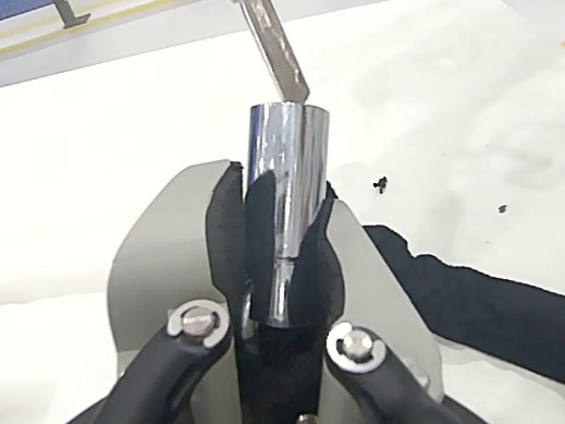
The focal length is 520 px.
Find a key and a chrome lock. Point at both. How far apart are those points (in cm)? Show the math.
Key: pixel (268, 26), depth ≈ 13.1 cm
Chrome lock: pixel (282, 174), depth ≈ 12.2 cm
Gap across the image ≈ 3.8 cm
Depth gap = 13.1 − 12.2 = 0.9 cm
Distance = √(gap across the image² + depth gap²) = √(3.8² + 0.9²) = 3.9 cm
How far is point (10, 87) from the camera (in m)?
0.592
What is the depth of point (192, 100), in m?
0.476
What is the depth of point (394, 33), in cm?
50.5
